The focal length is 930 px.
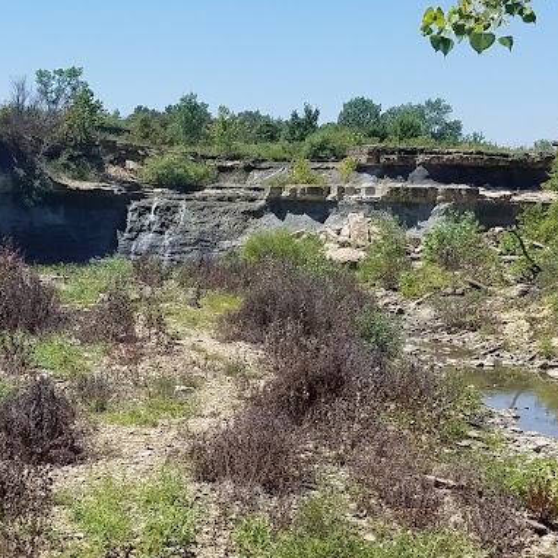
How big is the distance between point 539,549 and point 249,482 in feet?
9.54

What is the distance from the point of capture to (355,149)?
120ft

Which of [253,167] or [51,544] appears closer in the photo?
[51,544]

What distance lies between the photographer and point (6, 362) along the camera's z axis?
1391 centimetres

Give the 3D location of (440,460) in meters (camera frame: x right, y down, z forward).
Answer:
(1.93, 2.20, 11.40)

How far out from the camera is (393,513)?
372 inches

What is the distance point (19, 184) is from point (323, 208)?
10.4 m

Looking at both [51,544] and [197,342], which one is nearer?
[51,544]

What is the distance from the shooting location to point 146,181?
3430 centimetres

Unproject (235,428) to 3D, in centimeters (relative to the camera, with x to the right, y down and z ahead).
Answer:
(-51, 176, 1088)

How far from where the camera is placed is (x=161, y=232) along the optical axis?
1259 inches

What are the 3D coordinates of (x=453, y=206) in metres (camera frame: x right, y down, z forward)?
(5.64, -2.28, 32.18)

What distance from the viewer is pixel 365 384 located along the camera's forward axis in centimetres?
1314

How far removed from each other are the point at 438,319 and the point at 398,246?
5.80 meters

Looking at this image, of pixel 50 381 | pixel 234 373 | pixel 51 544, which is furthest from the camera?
pixel 234 373

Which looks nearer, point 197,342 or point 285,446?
point 285,446

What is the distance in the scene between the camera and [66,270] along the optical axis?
26.3 metres

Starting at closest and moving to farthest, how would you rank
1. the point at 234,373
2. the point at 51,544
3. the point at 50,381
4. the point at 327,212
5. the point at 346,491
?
1. the point at 51,544
2. the point at 346,491
3. the point at 50,381
4. the point at 234,373
5. the point at 327,212

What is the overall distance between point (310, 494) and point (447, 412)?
3.79 metres

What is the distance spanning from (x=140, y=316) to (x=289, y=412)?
7127 mm

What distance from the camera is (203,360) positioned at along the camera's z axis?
15817 mm

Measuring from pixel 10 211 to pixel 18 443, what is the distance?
69.9 feet

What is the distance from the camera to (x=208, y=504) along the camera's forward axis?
362 inches
